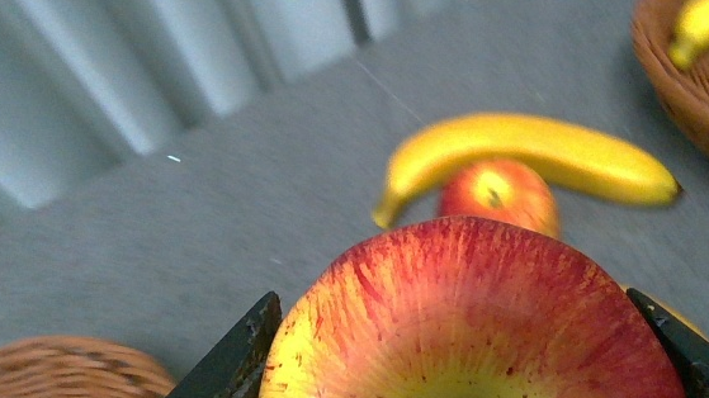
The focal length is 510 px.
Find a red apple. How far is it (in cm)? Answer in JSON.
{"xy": [474, 325], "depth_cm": 7.1}
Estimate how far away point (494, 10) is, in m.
0.54
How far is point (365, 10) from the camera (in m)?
0.52
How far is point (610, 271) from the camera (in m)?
0.30
